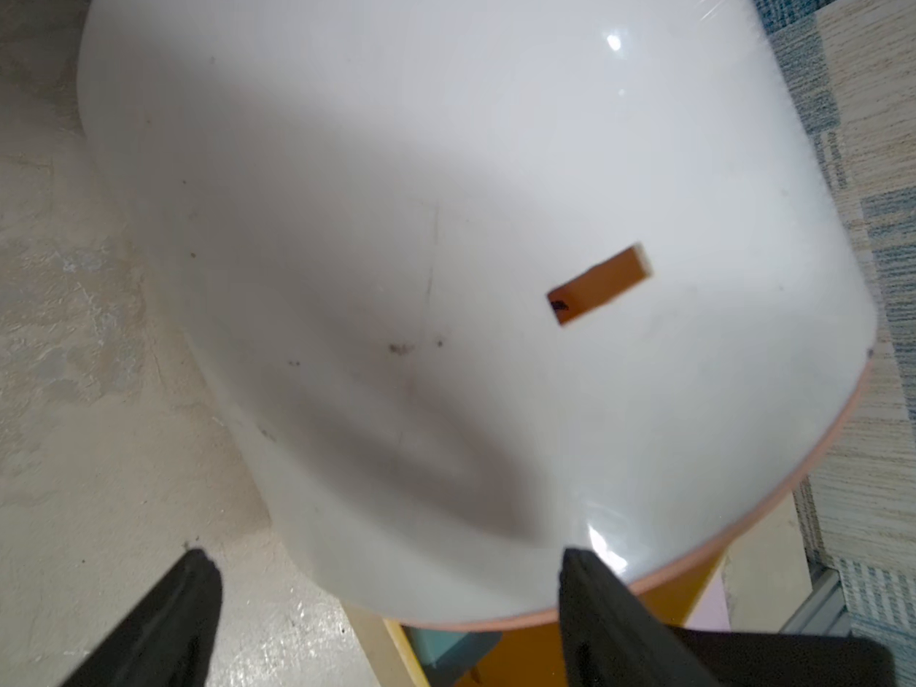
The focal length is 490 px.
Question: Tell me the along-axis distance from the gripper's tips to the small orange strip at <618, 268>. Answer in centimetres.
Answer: 2.9 cm.

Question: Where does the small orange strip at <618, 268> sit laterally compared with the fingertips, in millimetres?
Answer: Right by 44 mm.

